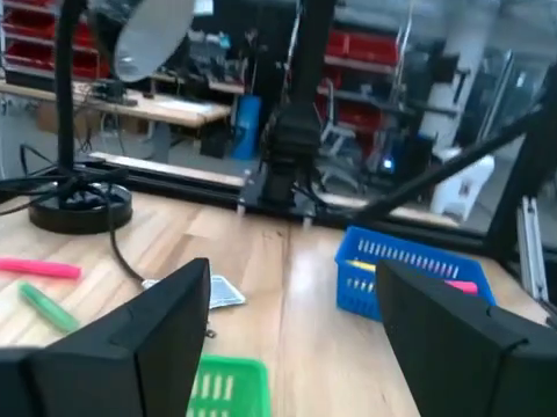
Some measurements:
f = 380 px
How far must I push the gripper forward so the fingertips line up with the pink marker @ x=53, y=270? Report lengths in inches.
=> roughly 9.0 in
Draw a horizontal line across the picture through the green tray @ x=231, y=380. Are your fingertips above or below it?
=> above
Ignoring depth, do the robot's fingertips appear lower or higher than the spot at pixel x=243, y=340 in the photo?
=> higher
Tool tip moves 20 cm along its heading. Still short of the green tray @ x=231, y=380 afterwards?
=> nope
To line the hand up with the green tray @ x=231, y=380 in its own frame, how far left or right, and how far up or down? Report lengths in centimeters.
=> left 2.9 cm / down 11.6 cm
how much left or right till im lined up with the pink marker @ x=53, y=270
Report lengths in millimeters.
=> left 215 mm
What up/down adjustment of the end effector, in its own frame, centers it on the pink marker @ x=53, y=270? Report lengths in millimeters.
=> down 124 mm
